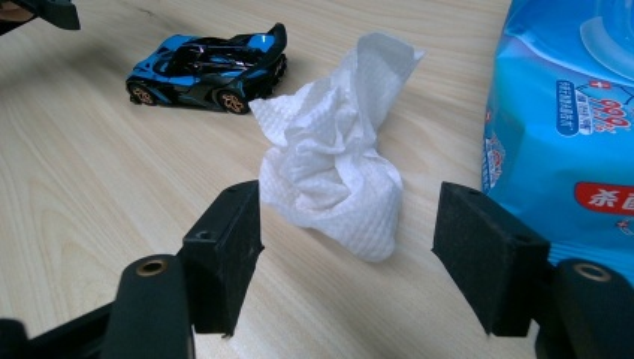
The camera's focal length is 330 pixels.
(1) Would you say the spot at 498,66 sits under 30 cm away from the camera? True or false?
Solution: True
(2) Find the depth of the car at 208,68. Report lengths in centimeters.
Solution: The camera is 24.1 cm from the car at 208,68.
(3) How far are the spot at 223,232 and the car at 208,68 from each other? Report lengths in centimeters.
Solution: Around 20.5 cm.
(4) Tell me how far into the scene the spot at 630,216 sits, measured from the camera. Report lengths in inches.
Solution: Looks like 4.1 in.
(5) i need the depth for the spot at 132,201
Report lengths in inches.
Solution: Estimated at 8.2 in.
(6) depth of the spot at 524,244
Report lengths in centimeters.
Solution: 6.5 cm.
